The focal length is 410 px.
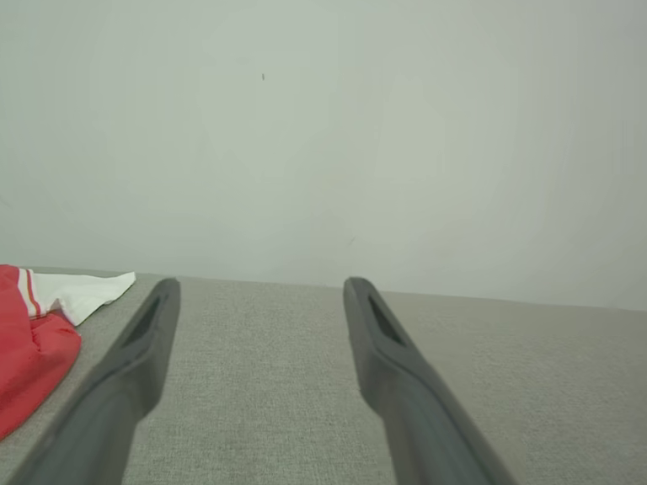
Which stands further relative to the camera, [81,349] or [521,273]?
[521,273]

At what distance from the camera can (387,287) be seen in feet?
2.391

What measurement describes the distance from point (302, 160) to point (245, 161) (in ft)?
0.283

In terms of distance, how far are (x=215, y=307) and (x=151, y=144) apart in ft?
1.049

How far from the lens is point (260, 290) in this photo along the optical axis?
1.437 feet

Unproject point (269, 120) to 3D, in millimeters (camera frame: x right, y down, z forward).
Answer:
(-79, -178, 597)

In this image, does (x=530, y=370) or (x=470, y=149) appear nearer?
(x=530, y=370)

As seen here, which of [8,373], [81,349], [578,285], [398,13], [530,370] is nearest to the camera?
[8,373]

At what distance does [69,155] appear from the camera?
54.9 cm

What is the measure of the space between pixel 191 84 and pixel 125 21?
0.116 meters

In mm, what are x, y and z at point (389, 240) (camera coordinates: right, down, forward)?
(105, -4, 701)

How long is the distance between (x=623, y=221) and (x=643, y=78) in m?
0.231

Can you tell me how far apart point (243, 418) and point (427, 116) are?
0.532 metres

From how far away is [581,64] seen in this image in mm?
666

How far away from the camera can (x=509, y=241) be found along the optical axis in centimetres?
74.6

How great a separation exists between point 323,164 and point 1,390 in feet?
1.678

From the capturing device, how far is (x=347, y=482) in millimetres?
229

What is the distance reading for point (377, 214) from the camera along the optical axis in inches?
26.83

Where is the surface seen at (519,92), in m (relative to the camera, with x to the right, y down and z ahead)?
(0.287, -0.224, 0.661)

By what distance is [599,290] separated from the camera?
2.695 feet

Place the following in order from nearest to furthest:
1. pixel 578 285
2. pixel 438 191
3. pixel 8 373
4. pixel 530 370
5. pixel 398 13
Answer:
1. pixel 8 373
2. pixel 530 370
3. pixel 398 13
4. pixel 438 191
5. pixel 578 285

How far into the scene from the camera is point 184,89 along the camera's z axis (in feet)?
1.829
